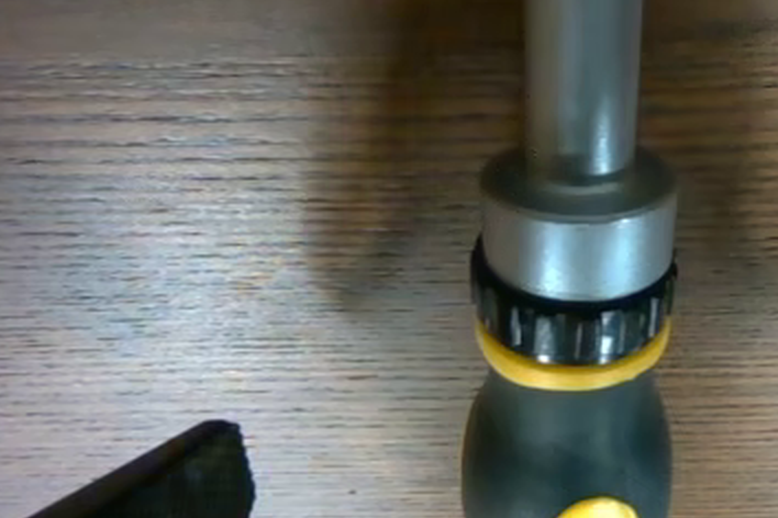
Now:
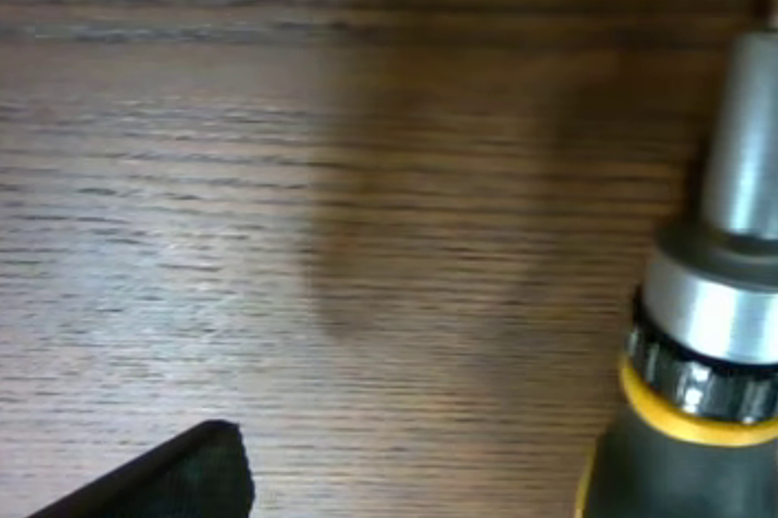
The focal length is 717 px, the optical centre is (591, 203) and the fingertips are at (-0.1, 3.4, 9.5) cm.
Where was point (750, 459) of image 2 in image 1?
[612, 402]
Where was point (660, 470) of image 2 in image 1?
[519, 422]
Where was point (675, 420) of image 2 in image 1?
[522, 368]
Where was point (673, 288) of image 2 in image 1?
[500, 230]
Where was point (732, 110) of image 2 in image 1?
[536, 29]
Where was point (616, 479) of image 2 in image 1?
[487, 435]
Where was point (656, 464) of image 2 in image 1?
[516, 416]
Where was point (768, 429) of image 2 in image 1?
[621, 368]
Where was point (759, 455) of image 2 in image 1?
[621, 397]
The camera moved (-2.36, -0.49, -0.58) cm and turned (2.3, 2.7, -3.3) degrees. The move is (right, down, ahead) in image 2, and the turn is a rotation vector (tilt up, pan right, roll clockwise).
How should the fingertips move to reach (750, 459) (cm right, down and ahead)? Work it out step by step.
Same point in image 1: (612, 402)
Lens distortion: small
With the camera's turn undone = (612, 402) rotated by (-2.3, -2.7, 3.3) degrees = (566, 433)
Shift in x = 566 - 750 = -184 px
Pixels from centre = 566 - 591 = -25 px
Depth = (focal length * move right - pixels from centre * move ahead) / shift = (717 * (-2.36) - (-25) * (-0.58)) / (-184) = (-1692.12 - 14.5) / (-184) = -1706.62 / (-184) = 9.3 cm
Right of the camera = (x - centre x) * depth / focal length = (750 - 591) * 9.3 / 717 = 2.1 cm
Down from the camera = (y - centre y) * depth / focal length = (459 - 203) * 9.3 / 717 = 3.3 cm
From the fingertips = (right, down, depth) - fingertips = (2.1, 3.3, 9.3) - (-0.1, 3.4, 9.5) = (2.2, -0.1, -0.2) cm
If I closed now, would that point be between the fingertips? maybe
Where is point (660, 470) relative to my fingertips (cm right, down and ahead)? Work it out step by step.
Same point in image 1: (519, 422)
Lens distortion: small
With the camera's turn undone = (519, 422) rotated by (-2.3, -2.7, 3.3) degrees = (470, 450)
Shift in x = 470 - 660 = -190 px
Pixels from centre = 470 - 591 = -121 px
Depth = (focal length * move right - pixels from centre * move ahead) / shift = (717 * (-2.36) - (-121) * (-0.58)) / (-190) = (-1692.12 - 70.18) / (-190) = -1762.3 / (-190) = 9.3 cm
Right of the camera = (x - centre x) * depth / focal length = (660 - 591) * 9.3 / 717 = 0.9 cm
Down from the camera = (y - centre y) * depth / focal length = (470 - 203) * 9.3 / 717 = 3.5 cm
From the fingertips = (right, down, depth) - fingertips = (0.9, 3.5, 9.3) - (-0.1, 3.4, 9.5) = (1.0, 0.1, -0.2) cm
If I closed now, would that point be between the fingertips? yes
